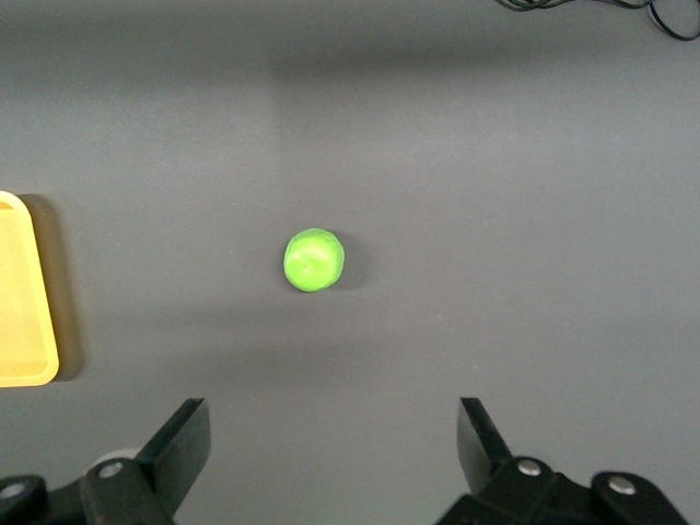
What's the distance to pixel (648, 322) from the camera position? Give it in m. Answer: 0.558 m
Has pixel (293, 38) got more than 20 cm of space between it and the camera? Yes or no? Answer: yes
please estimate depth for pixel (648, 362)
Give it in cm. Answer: 56.7 cm
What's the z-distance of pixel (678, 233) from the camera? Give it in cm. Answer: 53.6 cm
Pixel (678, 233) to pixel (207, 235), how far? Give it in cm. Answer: 60.9 cm
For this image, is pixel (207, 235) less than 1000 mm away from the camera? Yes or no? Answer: yes
